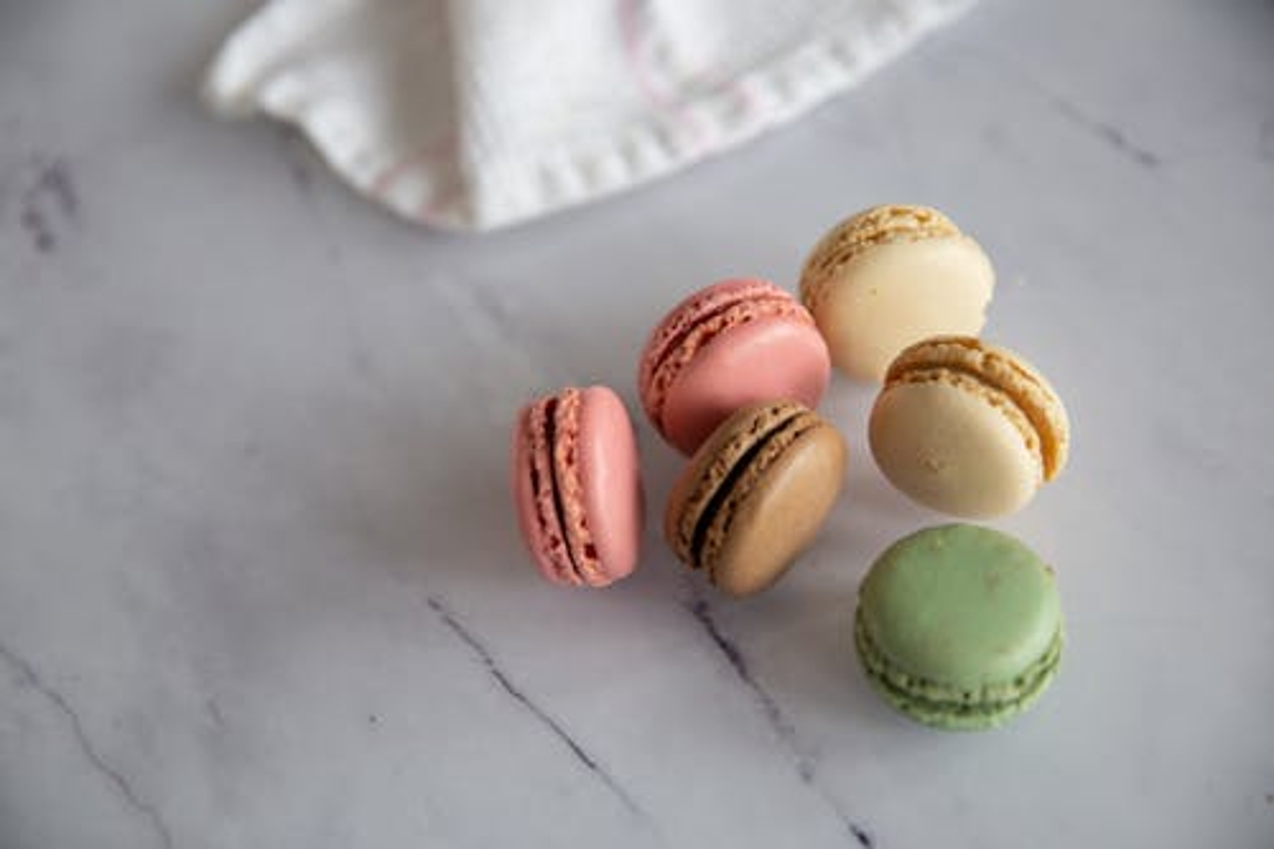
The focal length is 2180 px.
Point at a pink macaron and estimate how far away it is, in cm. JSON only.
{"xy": [730, 358], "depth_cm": 49.0}
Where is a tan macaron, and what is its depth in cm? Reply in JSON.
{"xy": [966, 427], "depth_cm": 47.6}
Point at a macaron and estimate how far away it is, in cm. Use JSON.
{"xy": [959, 625], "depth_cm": 45.7}
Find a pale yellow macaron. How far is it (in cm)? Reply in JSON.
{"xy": [893, 284], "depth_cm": 50.3}
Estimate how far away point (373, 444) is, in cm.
53.7
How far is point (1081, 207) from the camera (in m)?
0.559
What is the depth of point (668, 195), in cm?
57.6
